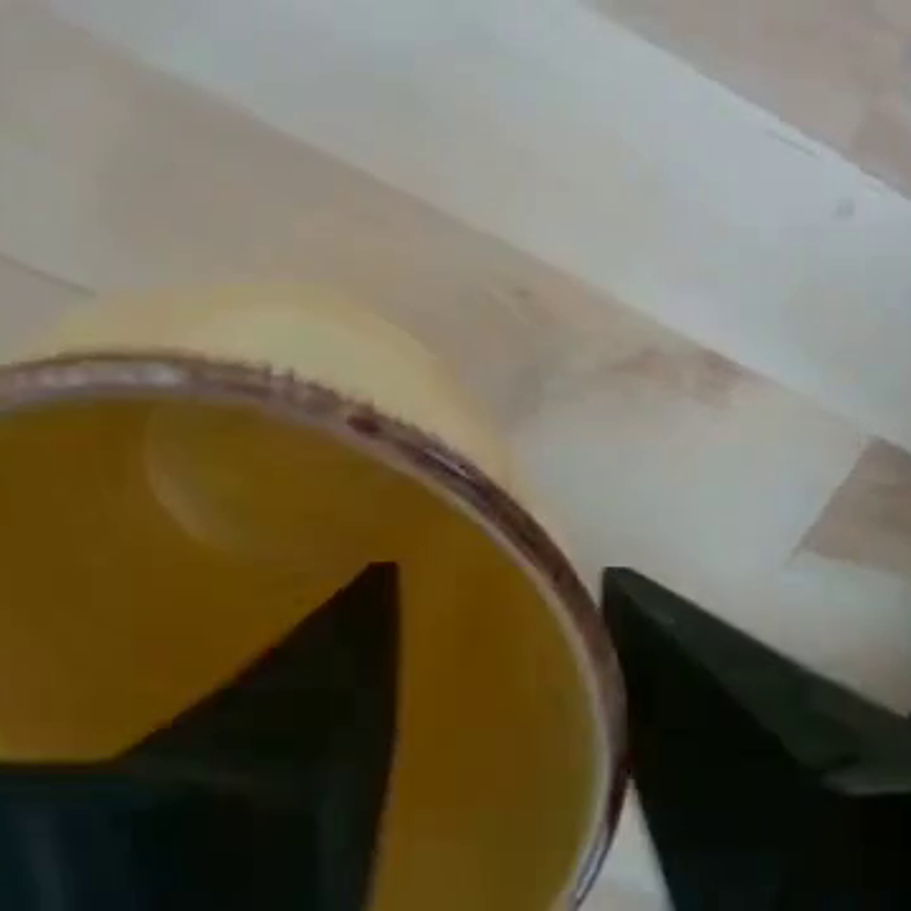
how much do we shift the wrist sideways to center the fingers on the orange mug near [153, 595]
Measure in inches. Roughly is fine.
For the orange mug near [153, 595]: 2 inches to the left.

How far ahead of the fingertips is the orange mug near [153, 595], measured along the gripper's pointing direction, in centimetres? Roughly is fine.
The orange mug near [153, 595]: 4 centimetres.

